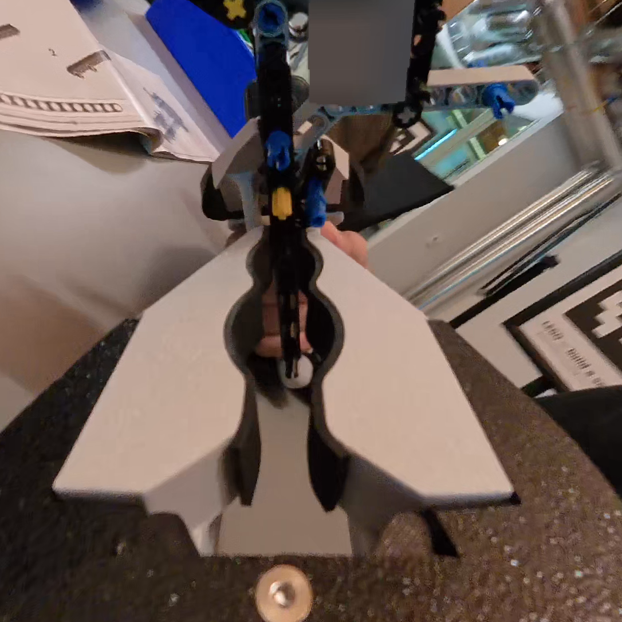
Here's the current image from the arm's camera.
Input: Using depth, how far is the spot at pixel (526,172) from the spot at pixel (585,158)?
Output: 456 millimetres
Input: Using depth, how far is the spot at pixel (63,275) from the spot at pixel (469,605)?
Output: 184 millimetres
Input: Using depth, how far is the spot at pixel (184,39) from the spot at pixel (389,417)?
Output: 808 millimetres
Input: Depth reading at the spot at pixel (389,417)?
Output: 78 millimetres
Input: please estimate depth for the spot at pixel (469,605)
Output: 53 millimetres
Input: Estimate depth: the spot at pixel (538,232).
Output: 3917 millimetres
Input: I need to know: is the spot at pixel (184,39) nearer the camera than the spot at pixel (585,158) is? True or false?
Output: True
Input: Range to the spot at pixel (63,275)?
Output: 184 millimetres
